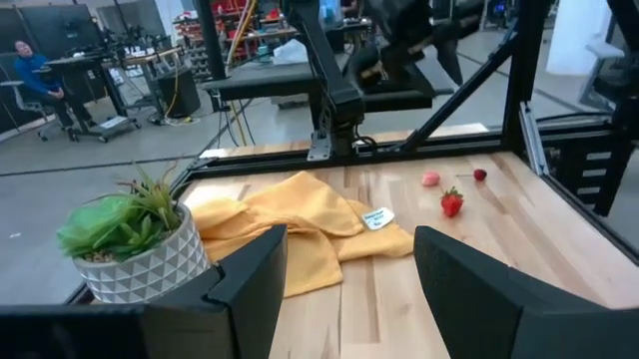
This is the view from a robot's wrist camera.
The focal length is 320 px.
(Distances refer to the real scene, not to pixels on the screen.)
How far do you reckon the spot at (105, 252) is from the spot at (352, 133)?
About 50.9 cm, straight-line.
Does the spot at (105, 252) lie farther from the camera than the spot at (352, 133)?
no
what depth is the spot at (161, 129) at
384.4 cm or so.
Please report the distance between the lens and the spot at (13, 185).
I'd say 291.3 cm.
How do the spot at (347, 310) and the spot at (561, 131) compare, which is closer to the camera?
The closer one is the spot at (347, 310).
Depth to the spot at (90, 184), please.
The camera is 273.9 cm from the spot at (90, 184).
